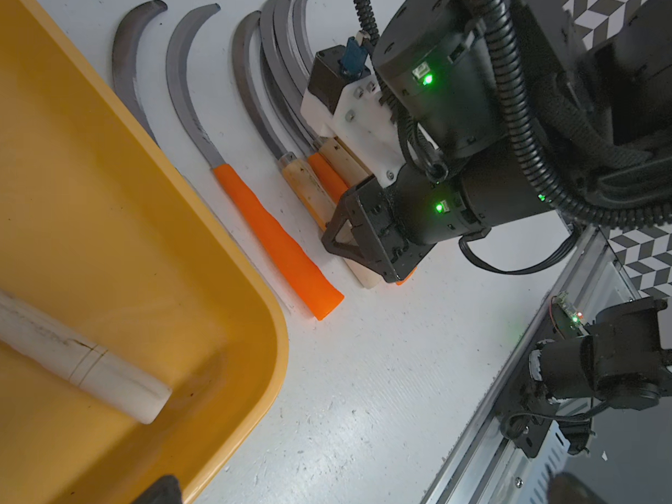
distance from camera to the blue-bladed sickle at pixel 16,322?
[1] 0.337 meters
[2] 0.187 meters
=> 2
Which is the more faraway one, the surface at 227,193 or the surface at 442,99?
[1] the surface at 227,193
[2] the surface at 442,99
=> 1
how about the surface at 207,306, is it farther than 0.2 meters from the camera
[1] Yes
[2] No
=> 1
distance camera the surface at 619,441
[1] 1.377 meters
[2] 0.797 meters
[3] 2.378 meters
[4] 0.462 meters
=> 4
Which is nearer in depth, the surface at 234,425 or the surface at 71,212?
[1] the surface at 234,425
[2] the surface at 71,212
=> 1
